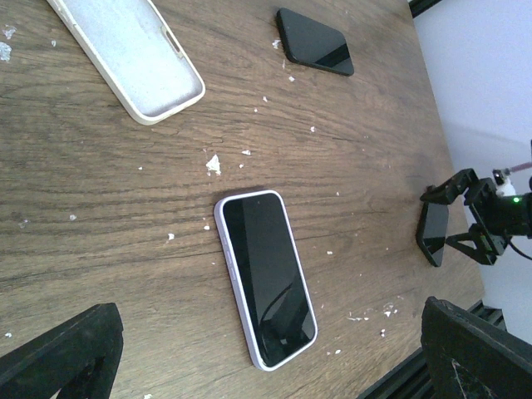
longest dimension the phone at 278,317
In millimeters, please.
End to end, the phone at 278,317 spans about 151 mm.
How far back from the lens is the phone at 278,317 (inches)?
The range from the camera to the phone at 278,317 is 11 in.
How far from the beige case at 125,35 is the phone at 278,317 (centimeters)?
The vector from the phone at 278,317 to the beige case at 125,35 has a length of 27 cm.
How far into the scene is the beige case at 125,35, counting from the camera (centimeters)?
The camera sees the beige case at 125,35 at a depth of 26 cm.
